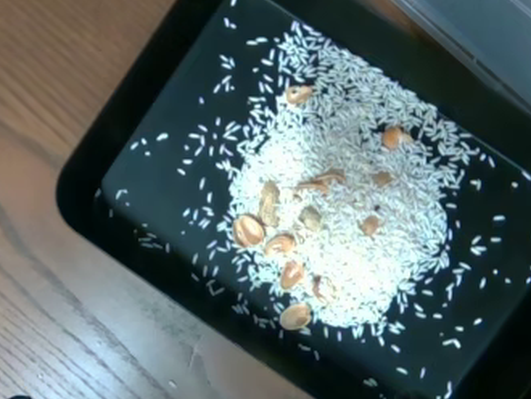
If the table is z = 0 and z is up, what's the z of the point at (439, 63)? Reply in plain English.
Its height is 2.2 cm.
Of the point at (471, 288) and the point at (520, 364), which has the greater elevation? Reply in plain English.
The point at (520, 364) is higher.
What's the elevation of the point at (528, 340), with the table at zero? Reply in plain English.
Its height is 1.7 cm.
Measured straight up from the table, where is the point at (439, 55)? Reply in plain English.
It's 2.3 cm up.
